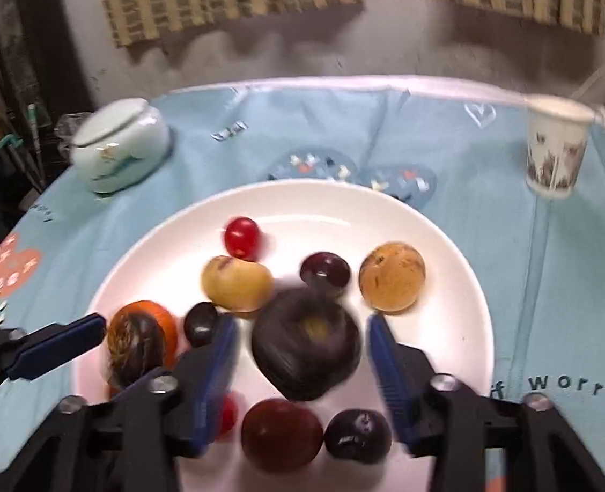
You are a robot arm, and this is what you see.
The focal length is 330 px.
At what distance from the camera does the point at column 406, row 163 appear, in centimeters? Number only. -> 30.0
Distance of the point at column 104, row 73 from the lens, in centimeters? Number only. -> 111.4
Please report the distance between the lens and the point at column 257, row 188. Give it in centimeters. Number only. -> 26.1
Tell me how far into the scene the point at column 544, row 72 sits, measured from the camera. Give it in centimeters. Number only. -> 63.7
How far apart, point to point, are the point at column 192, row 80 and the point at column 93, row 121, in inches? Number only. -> 33.0
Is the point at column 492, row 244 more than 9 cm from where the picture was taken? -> yes
